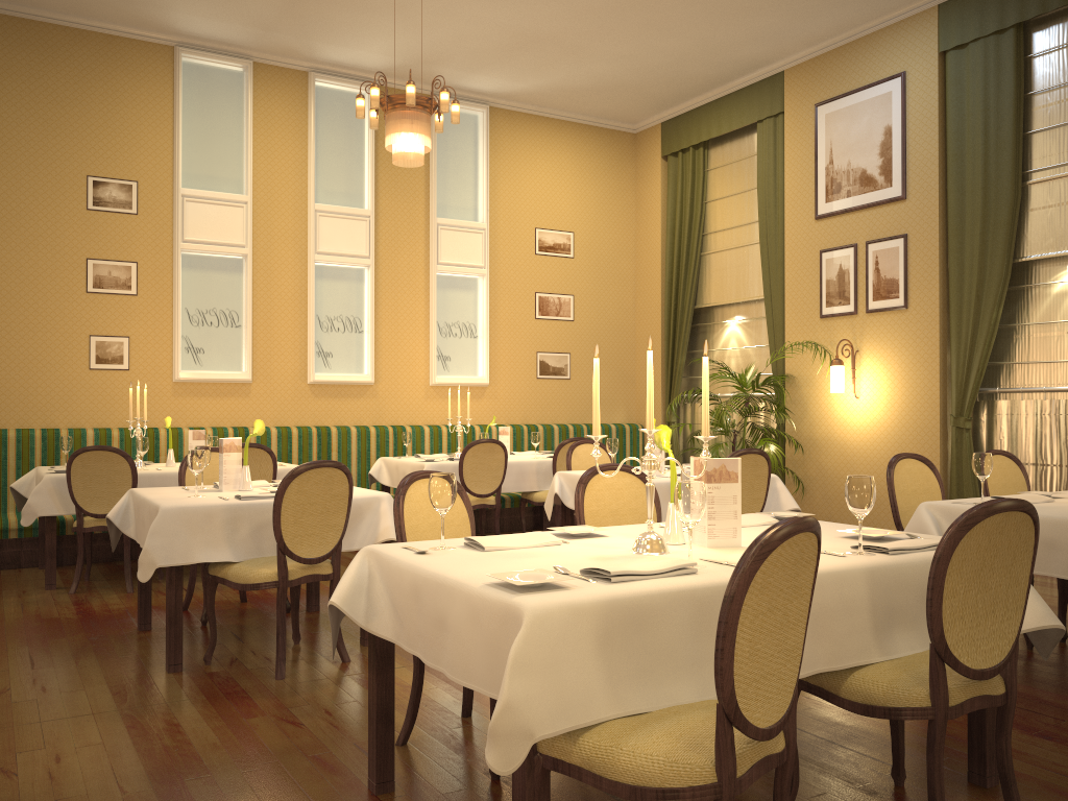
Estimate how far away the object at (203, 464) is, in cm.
497.5
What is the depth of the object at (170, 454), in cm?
689.5
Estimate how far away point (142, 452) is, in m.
6.456
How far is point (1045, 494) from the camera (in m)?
4.453
